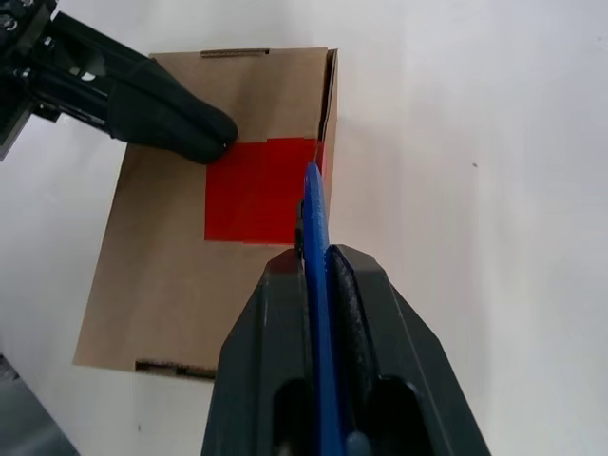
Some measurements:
the spot at [207, 98]/the spot at [267, 302] farther from lens: the spot at [207, 98]
which nearer the spot at [116, 210] vs the spot at [294, 330]: the spot at [294, 330]
closest between the spot at [387, 41] and the spot at [88, 120]: the spot at [88, 120]
the spot at [52, 392] distance to camera: 21.1 cm
Euclidean the spot at [88, 120]–the spot at [207, 98]: 4.8 cm
